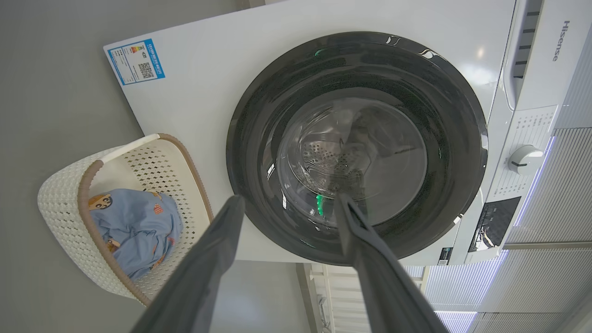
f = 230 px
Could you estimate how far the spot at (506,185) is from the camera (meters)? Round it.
The camera is separated from the spot at (506,185) by 0.43 m.
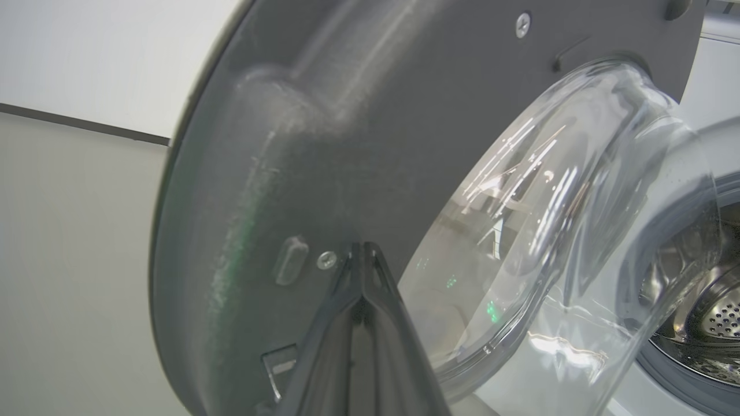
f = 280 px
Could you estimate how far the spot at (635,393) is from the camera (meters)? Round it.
The camera is separated from the spot at (635,393) by 0.39 m.
